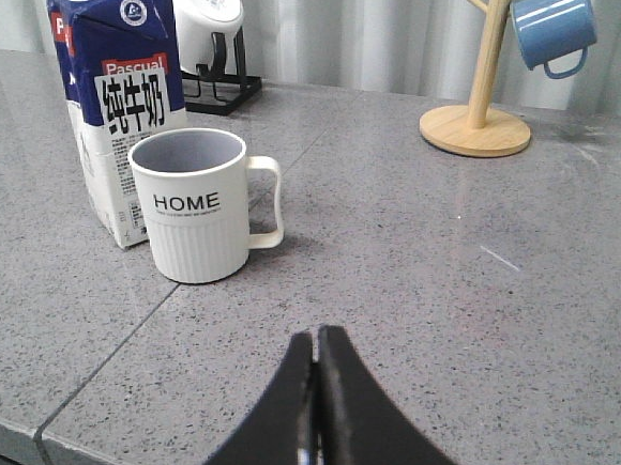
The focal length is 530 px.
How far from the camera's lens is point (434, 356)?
1.117 ft

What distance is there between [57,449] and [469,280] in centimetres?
29.5

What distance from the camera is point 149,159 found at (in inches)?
15.35

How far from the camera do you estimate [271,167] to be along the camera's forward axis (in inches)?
15.12

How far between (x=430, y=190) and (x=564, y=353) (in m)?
0.220

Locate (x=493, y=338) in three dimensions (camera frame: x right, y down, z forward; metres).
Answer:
(0.122, 0.070, 0.354)

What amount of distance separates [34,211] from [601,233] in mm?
507

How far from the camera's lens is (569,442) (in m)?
0.290

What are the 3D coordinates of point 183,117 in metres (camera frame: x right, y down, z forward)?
(-0.100, -0.092, 0.417)

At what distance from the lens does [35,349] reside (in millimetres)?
347

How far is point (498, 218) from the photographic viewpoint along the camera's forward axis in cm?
48.1

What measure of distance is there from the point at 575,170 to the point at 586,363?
0.289 meters

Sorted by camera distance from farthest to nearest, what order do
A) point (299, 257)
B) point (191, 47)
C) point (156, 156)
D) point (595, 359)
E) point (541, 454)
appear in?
1. point (191, 47)
2. point (299, 257)
3. point (156, 156)
4. point (595, 359)
5. point (541, 454)

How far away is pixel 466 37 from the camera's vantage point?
2.371ft

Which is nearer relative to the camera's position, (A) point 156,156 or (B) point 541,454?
(B) point 541,454

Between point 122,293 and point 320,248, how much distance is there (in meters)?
0.158

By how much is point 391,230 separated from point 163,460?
265 millimetres

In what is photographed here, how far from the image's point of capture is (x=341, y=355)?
0.100 m

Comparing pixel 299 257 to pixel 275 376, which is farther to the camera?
pixel 299 257

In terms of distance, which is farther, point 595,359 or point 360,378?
point 595,359

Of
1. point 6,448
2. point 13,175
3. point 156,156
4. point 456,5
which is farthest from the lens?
point 456,5

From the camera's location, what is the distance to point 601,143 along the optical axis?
0.616 metres

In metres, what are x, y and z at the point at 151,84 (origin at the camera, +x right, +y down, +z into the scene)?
(-0.116, -0.108, 0.385)
